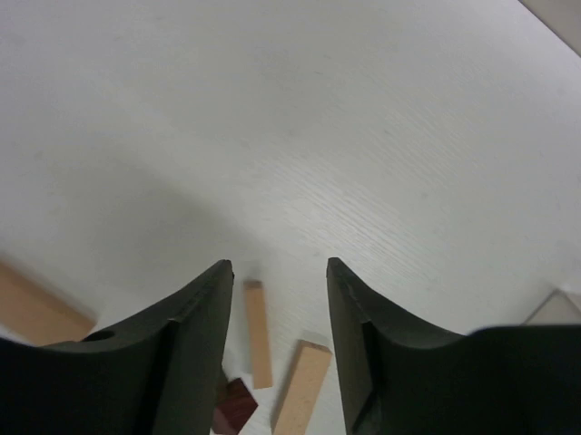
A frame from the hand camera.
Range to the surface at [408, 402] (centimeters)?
The surface at [408, 402] appears at a camera distance of 5.6 cm.

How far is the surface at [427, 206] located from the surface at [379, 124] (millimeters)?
The estimated distance from the surface at [379, 124] to the surface at [427, 206] is 78 mm.

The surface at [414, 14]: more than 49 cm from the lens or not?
No

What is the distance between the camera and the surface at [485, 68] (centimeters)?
The depth of the surface at [485, 68] is 29.9 cm.

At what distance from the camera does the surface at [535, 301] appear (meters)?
The surface at [535, 301] sits 0.319 m from the camera.

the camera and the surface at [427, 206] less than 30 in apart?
Yes

